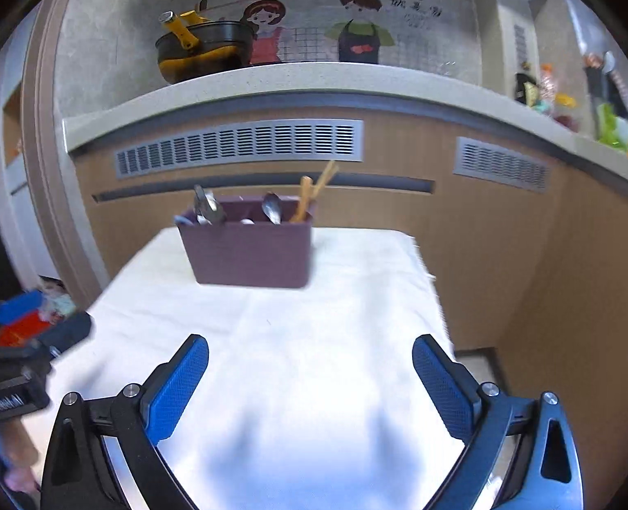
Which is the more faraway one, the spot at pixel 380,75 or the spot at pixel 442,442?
spot at pixel 380,75

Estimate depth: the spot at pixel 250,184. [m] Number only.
0.488

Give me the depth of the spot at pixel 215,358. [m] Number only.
0.244

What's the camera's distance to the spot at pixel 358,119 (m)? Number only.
0.402

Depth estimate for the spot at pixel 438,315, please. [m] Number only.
0.295

